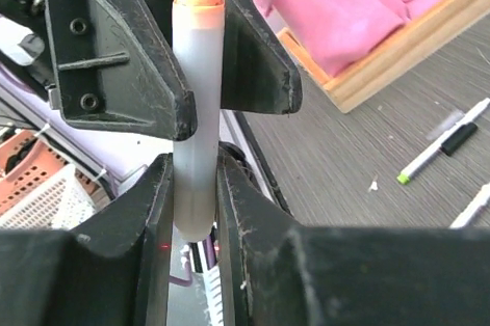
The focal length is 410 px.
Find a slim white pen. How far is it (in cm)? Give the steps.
Pixel: (413, 167)
Opposite edges: (400, 181), (488, 98)
Size in the image = √((488 - 400)² + (181 - 98)²) = 121 px
Real size ≈ 12.8 cm
Distance = focal length × real size / size in the image = 410 × 12.8 / 121 = 43.4 cm
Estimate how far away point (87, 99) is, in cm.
16.4
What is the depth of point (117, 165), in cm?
84.6
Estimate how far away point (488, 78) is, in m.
0.453
